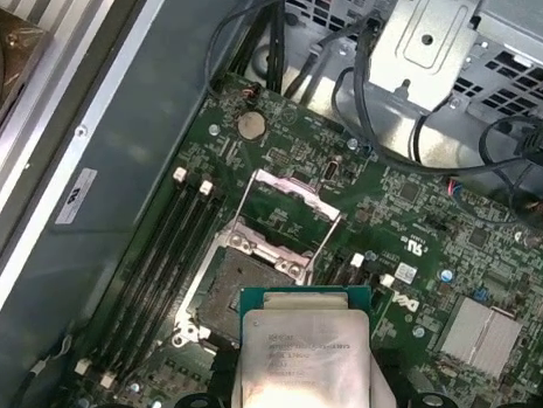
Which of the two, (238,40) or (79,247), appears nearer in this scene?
(79,247)

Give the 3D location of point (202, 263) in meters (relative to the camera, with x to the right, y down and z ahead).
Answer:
(-0.049, 0.042, 0.331)

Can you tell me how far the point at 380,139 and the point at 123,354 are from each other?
0.24 metres

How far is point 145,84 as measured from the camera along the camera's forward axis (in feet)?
0.73

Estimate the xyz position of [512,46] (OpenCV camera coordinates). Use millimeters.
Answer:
(135, -89, 253)

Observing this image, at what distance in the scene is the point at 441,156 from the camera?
344 mm

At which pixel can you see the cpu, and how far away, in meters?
(305, 372), 0.157 meters

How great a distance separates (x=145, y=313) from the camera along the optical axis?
331mm

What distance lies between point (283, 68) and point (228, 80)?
43 millimetres

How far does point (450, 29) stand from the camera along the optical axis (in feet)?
0.83

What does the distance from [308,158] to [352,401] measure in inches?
8.02

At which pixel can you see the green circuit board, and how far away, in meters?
(434, 219), 0.328 meters

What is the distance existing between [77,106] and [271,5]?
210 mm

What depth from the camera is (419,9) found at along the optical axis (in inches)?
9.96

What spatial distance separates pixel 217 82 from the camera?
33.0 centimetres

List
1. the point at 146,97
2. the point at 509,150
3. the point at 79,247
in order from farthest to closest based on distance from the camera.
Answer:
the point at 509,150 > the point at 79,247 > the point at 146,97

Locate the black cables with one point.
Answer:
[363, 110]

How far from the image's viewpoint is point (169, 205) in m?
0.33

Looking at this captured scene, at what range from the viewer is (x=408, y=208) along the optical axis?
330 mm

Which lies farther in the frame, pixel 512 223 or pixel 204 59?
pixel 512 223
